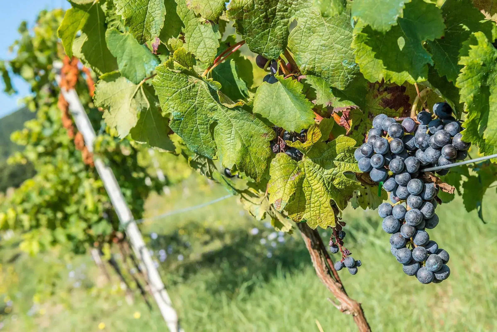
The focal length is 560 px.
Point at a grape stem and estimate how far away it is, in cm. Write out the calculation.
Location: (221, 59)
Endpoints: (202, 75), (244, 40)
Span in the image = √((244 - 202)² + (75 - 40)²) = 55 px
True span ≈ 5.9 cm
Distance from the camera = focal length × true span / span in the image = 560 × 5.9 / 55 = 60.1 cm
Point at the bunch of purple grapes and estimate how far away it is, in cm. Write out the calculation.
Location: (408, 183)
Endpoints: (411, 119), (422, 283)
Span in the image = √((422 - 411)² + (283 - 119)²) = 164 px
True span ≈ 15.1 cm
Distance from the camera = focal length × true span / span in the image = 560 × 15.1 / 164 = 51.6 cm
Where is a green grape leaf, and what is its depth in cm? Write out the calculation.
Location: (213, 122)
Endpoints: (155, 77), (266, 165)
Span in the image = √((266 - 155)² + (165 - 77)²) = 142 px
True span ≈ 14.2 cm
Distance from the camera = focal length × true span / span in the image = 560 × 14.2 / 142 = 56.0 cm
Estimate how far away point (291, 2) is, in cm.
50.8
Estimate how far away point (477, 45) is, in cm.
47.1
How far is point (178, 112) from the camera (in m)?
0.56
